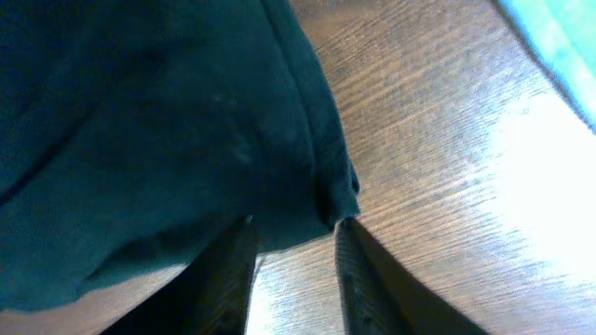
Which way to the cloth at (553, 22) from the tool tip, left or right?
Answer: Right
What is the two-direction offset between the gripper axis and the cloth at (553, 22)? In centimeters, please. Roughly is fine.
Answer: Right: 8 centimeters, up: 7 centimeters
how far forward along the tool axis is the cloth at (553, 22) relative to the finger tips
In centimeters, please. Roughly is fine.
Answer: ~3 centimeters
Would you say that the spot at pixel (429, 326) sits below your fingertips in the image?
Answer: Yes
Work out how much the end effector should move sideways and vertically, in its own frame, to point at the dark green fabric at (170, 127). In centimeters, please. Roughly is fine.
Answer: Left: 5 centimeters, up: 3 centimeters
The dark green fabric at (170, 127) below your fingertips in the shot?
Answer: No
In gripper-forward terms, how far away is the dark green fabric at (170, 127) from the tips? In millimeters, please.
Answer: ~51 millimeters
